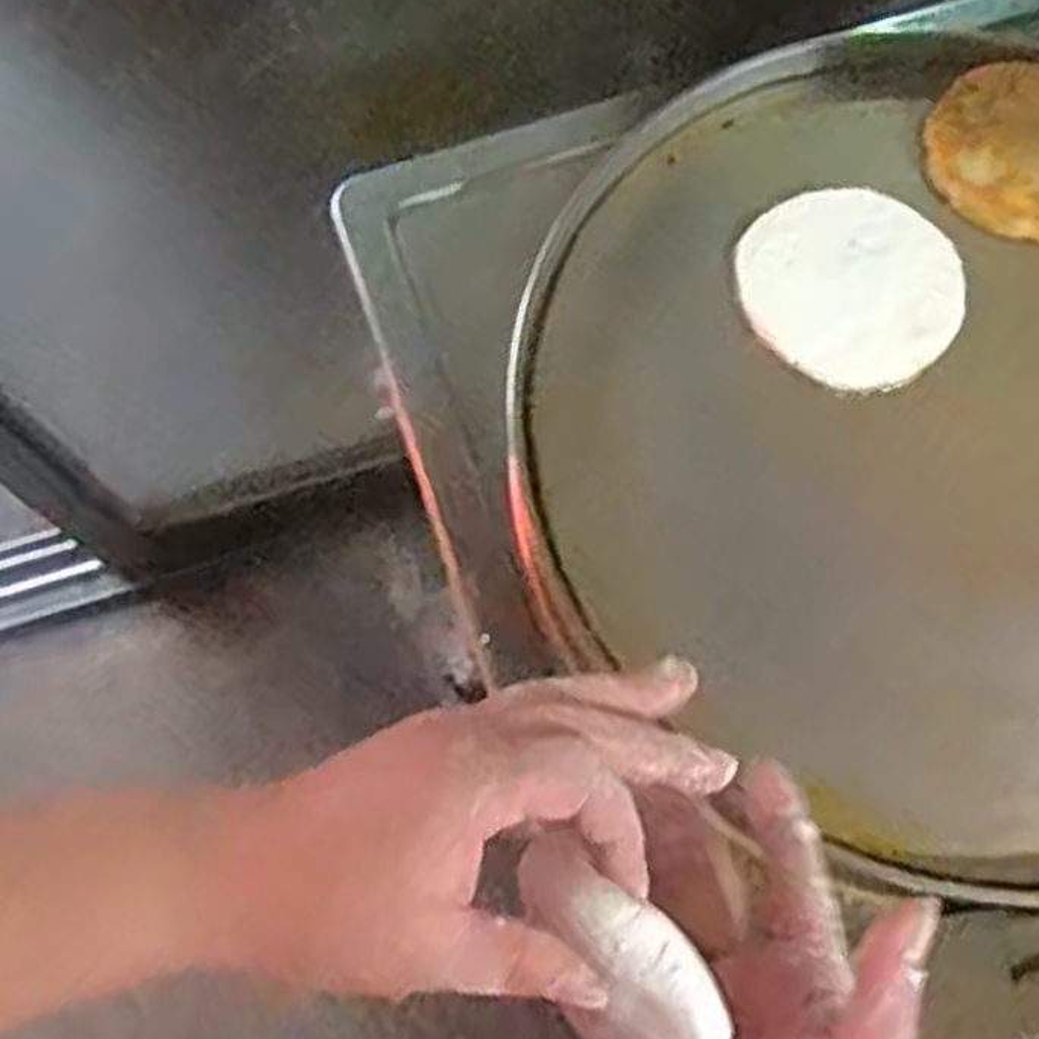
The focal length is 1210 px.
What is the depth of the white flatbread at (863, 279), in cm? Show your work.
Endpoints: (734, 286), (967, 286)
Actual size: about 14.1 cm
Apparent size = 967 - 734 = 233 px
Depth = focal length * actual size / apparent size = 1210 * 14.1 / 233 = 73.2 cm
